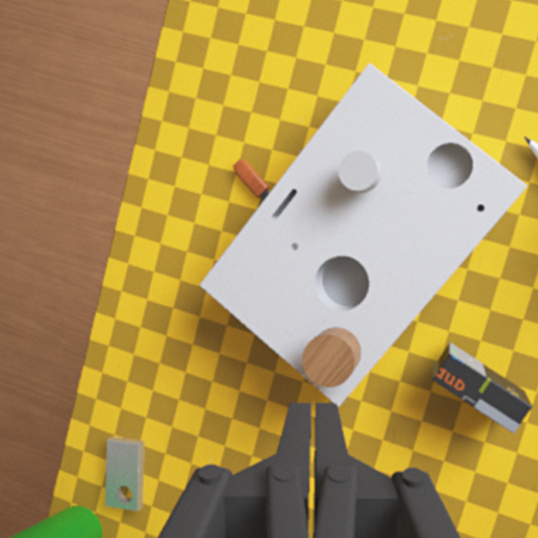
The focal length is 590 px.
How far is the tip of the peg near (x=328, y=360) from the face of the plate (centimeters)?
3 centimetres
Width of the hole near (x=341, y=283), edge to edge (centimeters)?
4 centimetres
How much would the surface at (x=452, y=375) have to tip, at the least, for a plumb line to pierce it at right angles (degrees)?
0°
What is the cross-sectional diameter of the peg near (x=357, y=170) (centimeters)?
3 centimetres
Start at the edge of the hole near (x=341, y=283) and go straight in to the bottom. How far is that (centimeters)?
3 centimetres
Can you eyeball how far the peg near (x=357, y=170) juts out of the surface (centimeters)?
2 centimetres
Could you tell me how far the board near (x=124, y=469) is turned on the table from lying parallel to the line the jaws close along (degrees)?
88°
